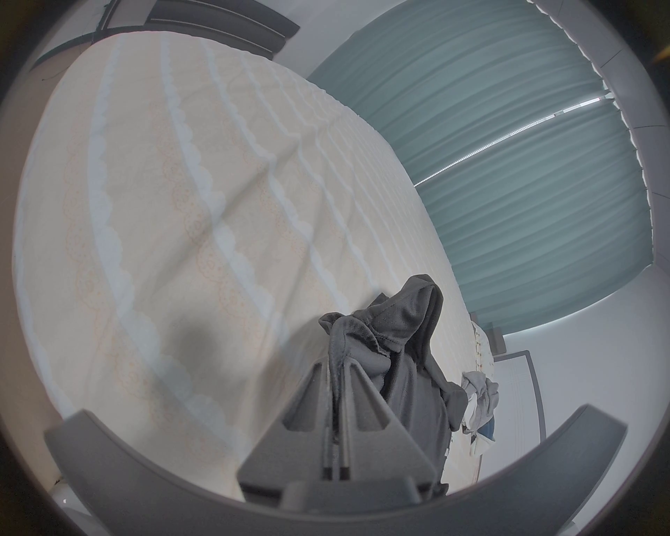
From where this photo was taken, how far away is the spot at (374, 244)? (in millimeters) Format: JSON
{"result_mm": 291}

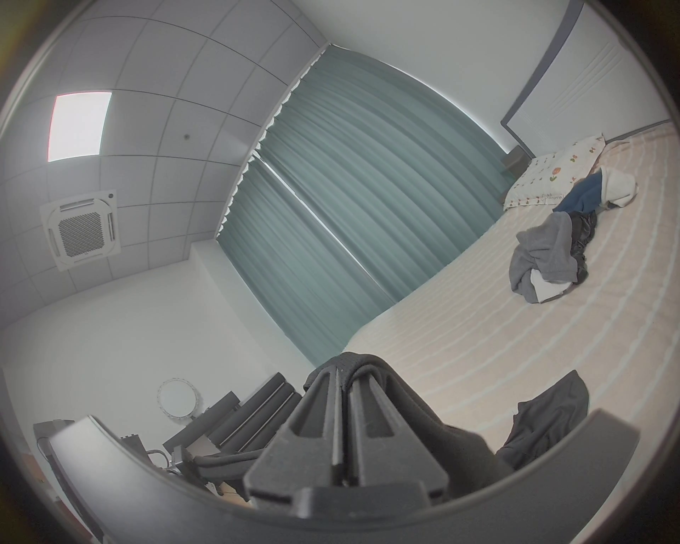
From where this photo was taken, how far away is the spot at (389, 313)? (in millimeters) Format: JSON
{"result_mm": 1350}

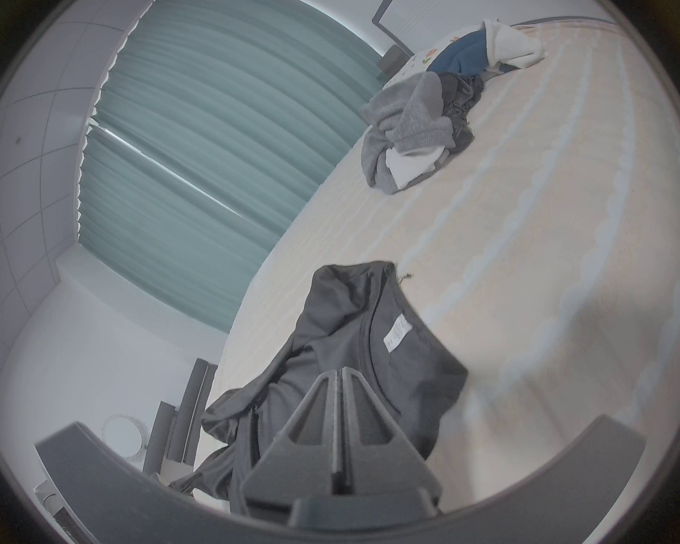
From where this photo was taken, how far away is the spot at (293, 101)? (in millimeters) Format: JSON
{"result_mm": 1046}

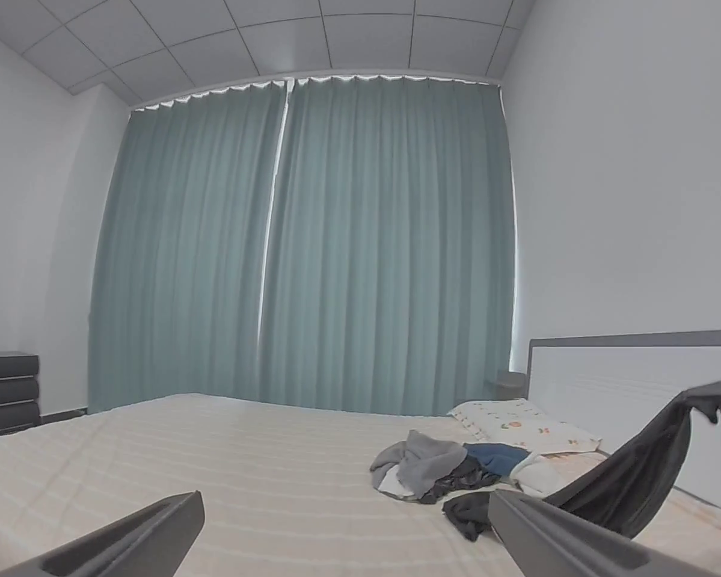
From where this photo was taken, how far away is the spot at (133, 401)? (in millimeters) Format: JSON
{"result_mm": 1977}

